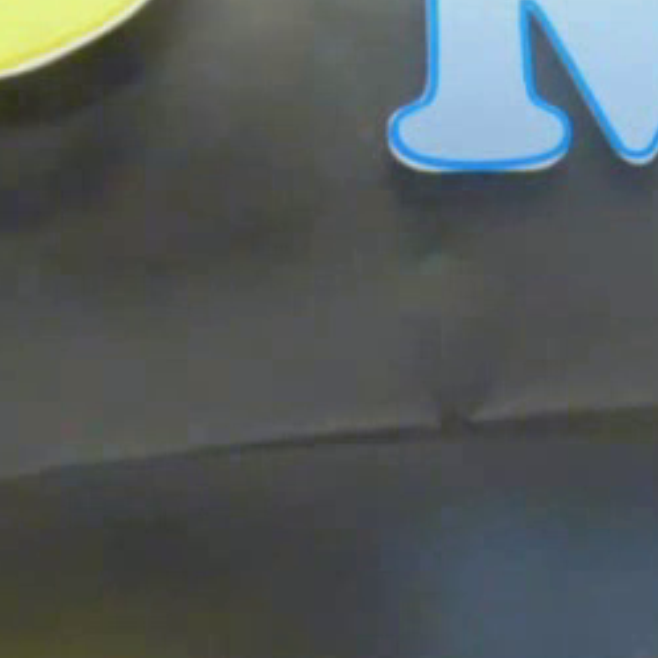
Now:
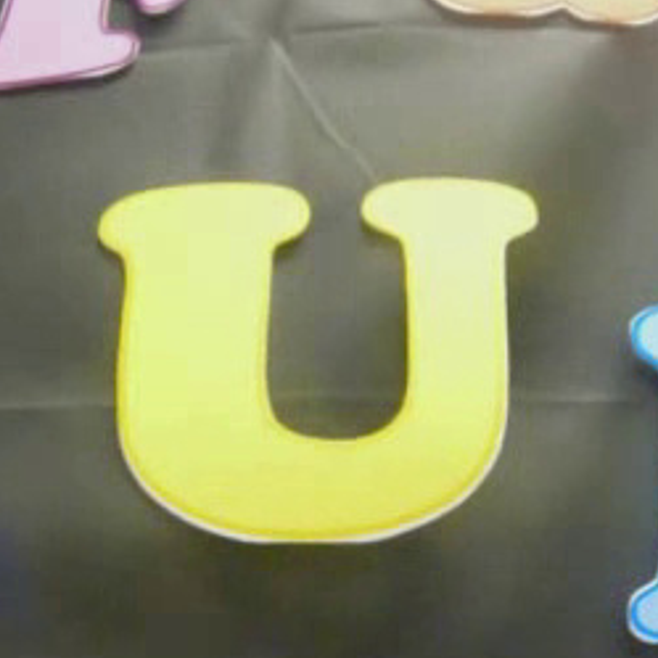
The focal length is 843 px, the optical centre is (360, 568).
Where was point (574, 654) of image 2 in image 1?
[327, 201]
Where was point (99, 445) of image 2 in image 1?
out of view
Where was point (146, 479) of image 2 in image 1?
out of view
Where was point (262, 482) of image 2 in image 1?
out of view
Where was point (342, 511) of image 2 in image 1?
out of view
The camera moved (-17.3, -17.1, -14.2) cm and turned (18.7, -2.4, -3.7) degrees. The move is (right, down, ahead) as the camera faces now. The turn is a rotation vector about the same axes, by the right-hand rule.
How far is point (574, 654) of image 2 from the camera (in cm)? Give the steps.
Same point in image 1: (327, 201)
Lens distortion: too large to triangulate
Depth by eye ≈ 66.0 cm
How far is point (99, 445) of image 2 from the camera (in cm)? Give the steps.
Same point in image 1: out of view, so can't triangulate
Depth by eye ≈ 62.9 cm
